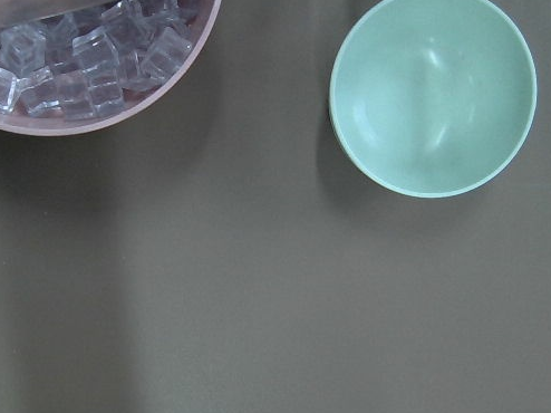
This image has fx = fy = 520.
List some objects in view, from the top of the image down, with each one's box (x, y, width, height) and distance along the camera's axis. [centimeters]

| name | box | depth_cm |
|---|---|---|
| clear ice cube | [102, 0, 49, 52] | 31.8 |
| clear ice cube | [72, 7, 33, 26] | 31.7 |
| clear ice cube | [32, 13, 47, 37] | 31.6 |
| clear ice cube | [0, 25, 46, 52] | 31.8 |
| clear ice cube | [141, 27, 51, 56] | 31.5 |
| clear ice cube | [72, 27, 46, 42] | 32.1 |
| clear ice cube | [118, 50, 43, 43] | 32.4 |
| clear ice cube | [19, 66, 41, 51] | 32.7 |
| clear ice cube | [55, 70, 42, 51] | 32.9 |
| clear ice cube | [86, 70, 39, 47] | 32.8 |

